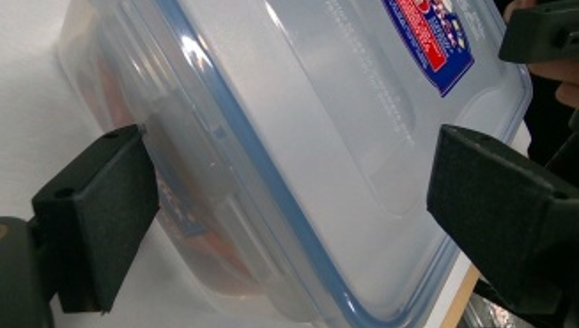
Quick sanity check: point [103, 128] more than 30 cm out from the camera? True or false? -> false
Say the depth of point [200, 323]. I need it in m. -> about 0.127 m
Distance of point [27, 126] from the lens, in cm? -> about 10.9 cm
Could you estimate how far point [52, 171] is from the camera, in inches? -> about 4.4 in
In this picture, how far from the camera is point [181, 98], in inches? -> about 3.1 in
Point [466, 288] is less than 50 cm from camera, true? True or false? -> true
